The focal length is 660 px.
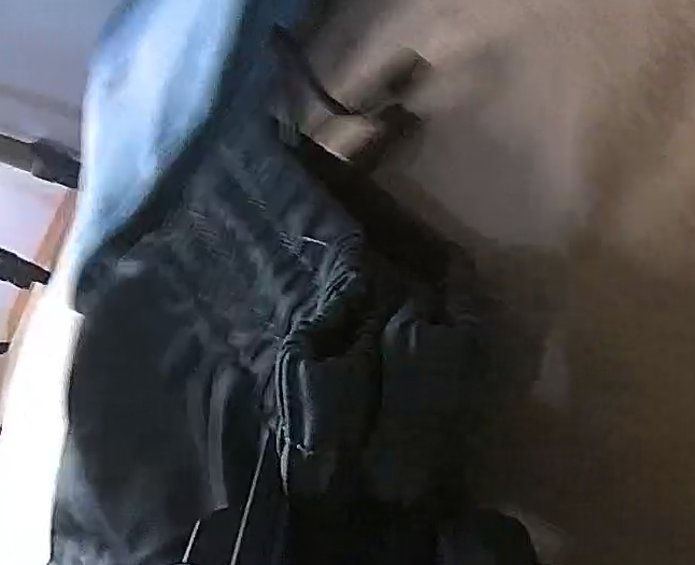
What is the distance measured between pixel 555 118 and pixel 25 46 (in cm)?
47.6

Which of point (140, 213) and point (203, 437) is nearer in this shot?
point (203, 437)

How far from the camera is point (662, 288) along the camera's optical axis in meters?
0.117

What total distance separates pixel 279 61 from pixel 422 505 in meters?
0.182

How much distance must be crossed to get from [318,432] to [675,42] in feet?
0.368

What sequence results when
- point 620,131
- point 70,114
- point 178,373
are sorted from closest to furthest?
point 620,131, point 178,373, point 70,114

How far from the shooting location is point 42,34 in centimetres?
47.3

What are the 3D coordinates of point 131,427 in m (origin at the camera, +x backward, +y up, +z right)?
(-0.172, -0.040, -0.059)

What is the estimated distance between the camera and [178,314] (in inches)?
6.83

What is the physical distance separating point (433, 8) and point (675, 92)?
102 mm

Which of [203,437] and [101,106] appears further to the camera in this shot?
[101,106]

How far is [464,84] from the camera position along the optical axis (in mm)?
181

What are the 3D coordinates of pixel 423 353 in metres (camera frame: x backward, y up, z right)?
(-0.106, -0.011, 0.012)

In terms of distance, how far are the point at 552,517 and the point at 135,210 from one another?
0.625ft

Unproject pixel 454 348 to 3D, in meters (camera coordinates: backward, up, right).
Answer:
(-0.108, -0.011, 0.018)

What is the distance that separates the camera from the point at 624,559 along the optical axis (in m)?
0.106

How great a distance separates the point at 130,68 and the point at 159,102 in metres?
0.083

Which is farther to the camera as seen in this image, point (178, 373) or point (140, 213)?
point (140, 213)

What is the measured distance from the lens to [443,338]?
108mm

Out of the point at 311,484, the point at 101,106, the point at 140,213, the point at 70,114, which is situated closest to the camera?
the point at 311,484

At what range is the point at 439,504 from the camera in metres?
0.104

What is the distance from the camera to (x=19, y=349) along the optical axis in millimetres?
540

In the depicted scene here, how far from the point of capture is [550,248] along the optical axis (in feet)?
0.467
